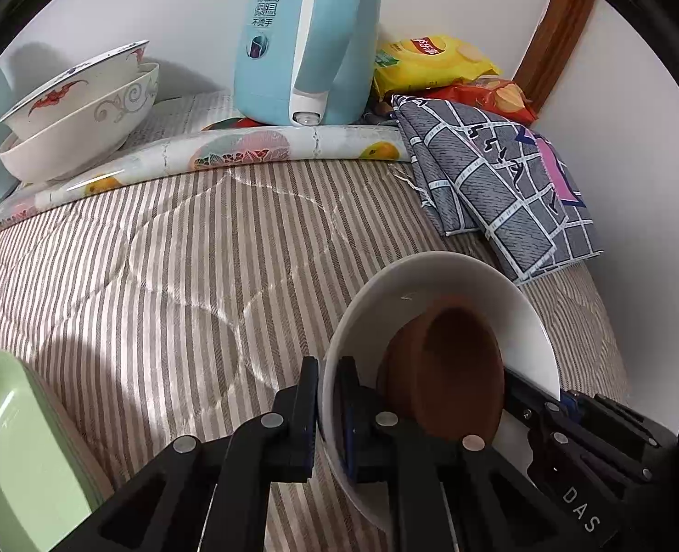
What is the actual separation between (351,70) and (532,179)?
0.719 ft

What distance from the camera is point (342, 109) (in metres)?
0.237

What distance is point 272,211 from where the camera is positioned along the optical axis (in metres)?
0.197

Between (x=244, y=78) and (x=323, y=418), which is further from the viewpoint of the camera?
(x=244, y=78)

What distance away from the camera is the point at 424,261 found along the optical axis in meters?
0.117

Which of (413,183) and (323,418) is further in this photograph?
(413,183)

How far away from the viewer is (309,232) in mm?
194

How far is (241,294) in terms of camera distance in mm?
159

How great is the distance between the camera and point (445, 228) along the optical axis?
21.2cm

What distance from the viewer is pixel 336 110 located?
9.22 inches

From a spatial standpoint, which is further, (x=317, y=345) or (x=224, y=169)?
(x=224, y=169)

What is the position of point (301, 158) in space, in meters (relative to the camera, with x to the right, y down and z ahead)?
(-0.032, -0.100, 0.225)

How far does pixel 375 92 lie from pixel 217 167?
19.9cm

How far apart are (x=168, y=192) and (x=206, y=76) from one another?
22.3 cm

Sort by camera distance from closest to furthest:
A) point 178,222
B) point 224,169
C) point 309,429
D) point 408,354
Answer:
point 309,429 < point 408,354 < point 178,222 < point 224,169

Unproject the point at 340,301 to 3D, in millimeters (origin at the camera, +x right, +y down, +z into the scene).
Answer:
(1, 15, 171)

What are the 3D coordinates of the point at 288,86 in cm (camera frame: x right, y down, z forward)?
(-4.2, -16.6, 20.2)

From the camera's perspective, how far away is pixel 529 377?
12.0 cm

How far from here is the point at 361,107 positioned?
0.851ft

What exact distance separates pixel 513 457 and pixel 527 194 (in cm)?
24.7

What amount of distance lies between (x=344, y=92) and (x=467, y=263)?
0.200 metres

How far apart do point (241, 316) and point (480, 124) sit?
0.879ft

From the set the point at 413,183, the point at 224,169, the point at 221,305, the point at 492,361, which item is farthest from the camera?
the point at 413,183
